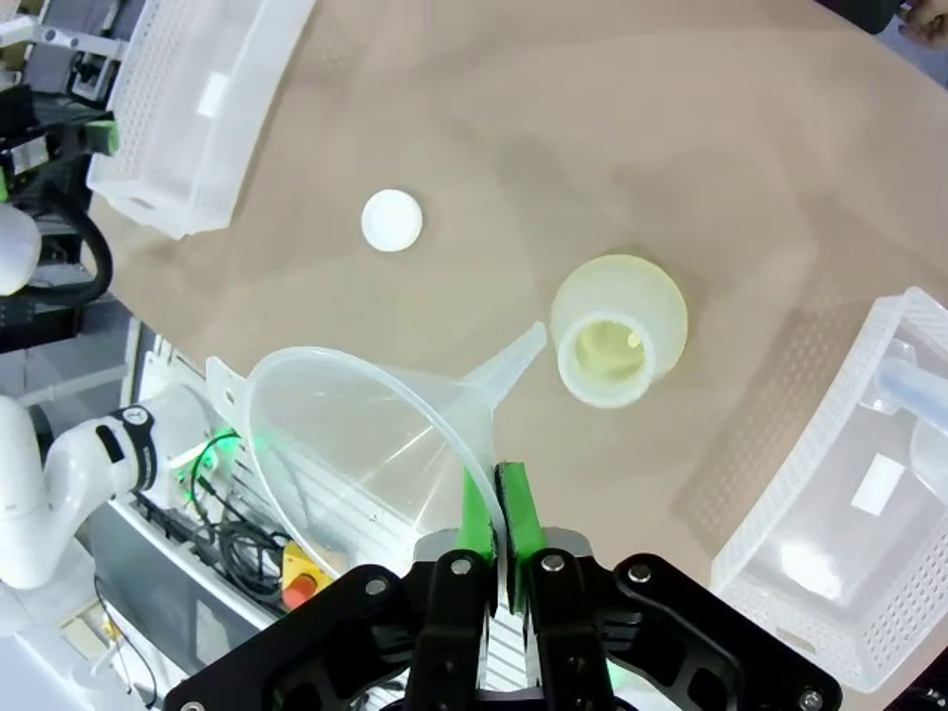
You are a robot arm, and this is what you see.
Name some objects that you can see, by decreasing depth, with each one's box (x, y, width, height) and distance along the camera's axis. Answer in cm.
- white plastic basket: [87, 0, 229, 238]; 49.6 cm
- white round cap: [361, 190, 63, 62]; 44.7 cm
- white plastic basket: [711, 289, 237, 404]; 37.8 cm

